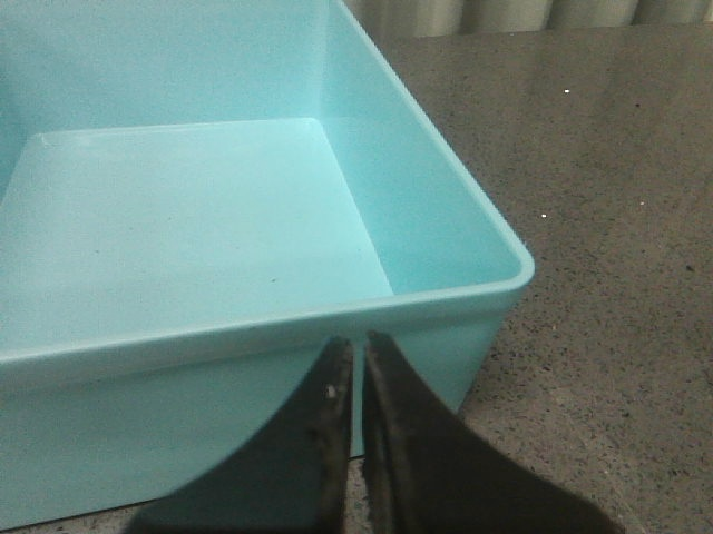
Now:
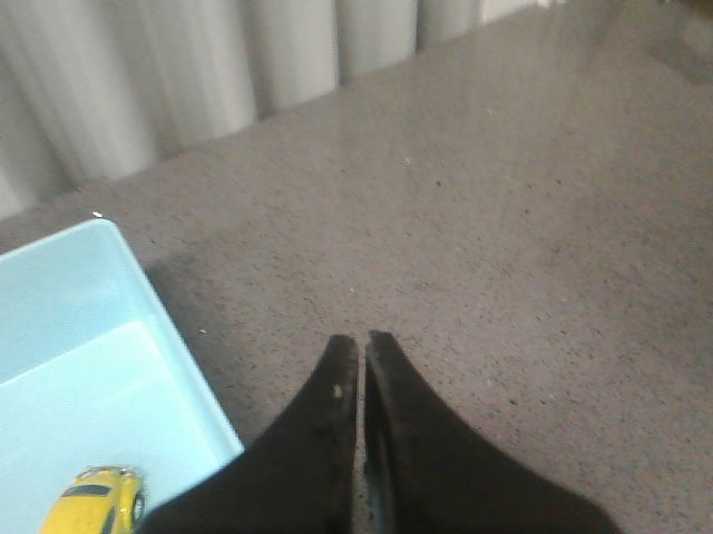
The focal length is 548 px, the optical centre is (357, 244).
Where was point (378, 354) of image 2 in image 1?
on the gripper
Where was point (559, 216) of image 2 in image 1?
out of view
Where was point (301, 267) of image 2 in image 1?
[475, 125]
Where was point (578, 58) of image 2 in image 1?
out of view
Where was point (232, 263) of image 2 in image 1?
hidden
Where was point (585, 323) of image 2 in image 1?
out of view
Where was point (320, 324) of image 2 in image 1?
[484, 164]
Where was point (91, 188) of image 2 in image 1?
hidden
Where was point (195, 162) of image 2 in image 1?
[394, 45]
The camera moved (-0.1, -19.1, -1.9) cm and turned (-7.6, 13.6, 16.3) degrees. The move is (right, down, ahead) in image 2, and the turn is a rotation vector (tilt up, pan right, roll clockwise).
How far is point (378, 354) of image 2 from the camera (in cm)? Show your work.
Same point in image 1: it moves with the camera, so can't triangulate
Depth ≈ 10.4 cm
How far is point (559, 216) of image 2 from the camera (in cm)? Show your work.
Same point in image 1: out of view, so can't triangulate
Depth ≈ 53.1 cm
